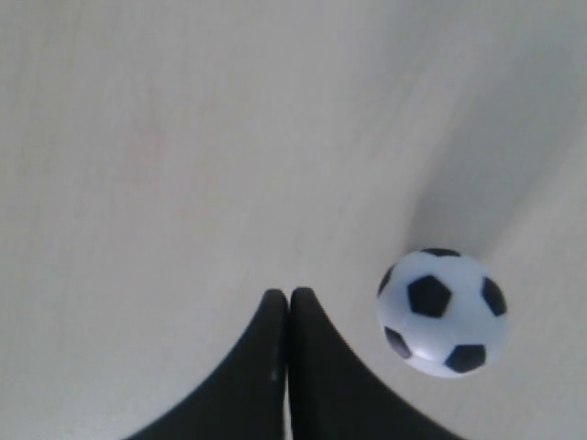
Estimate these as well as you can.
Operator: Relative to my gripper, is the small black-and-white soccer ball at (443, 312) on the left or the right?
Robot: right
